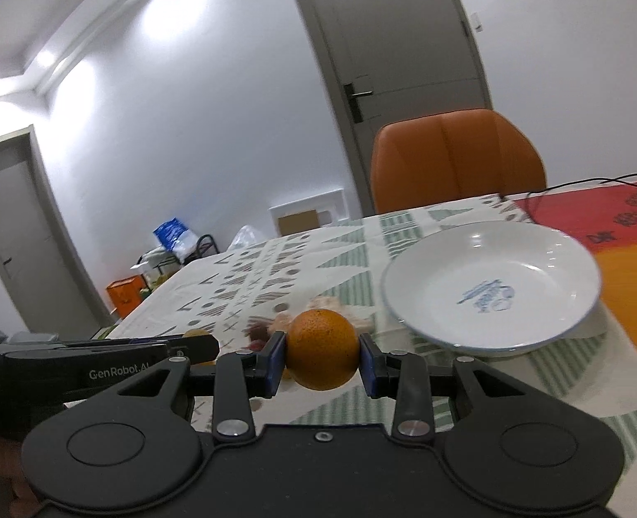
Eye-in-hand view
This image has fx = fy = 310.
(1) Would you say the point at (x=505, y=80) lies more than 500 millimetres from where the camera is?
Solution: yep
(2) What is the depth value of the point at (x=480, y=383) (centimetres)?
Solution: 7.6 centimetres
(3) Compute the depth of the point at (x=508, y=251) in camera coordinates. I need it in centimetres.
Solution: 29.6 centimetres
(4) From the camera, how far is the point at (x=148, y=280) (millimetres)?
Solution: 2129 millimetres
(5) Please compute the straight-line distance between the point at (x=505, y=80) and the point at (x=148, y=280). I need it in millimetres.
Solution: 2655 millimetres
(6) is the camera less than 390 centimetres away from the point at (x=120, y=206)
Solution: yep
